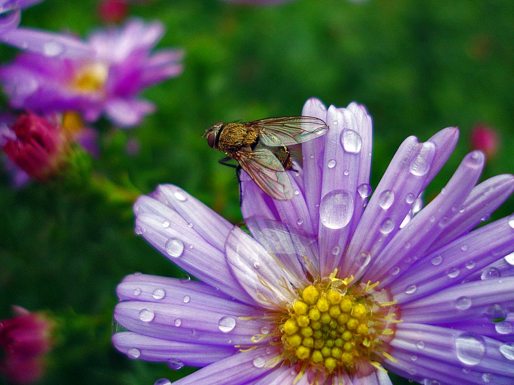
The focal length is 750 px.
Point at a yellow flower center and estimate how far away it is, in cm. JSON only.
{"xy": [337, 327], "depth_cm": 6.8}
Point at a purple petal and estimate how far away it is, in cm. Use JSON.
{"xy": [168, 350], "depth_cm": 6.3}
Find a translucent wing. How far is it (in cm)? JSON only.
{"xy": [289, 130], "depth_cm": 7.4}
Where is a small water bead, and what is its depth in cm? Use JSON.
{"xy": [336, 209], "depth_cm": 6.4}
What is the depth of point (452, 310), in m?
0.061
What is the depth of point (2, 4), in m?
0.071
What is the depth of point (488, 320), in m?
0.062
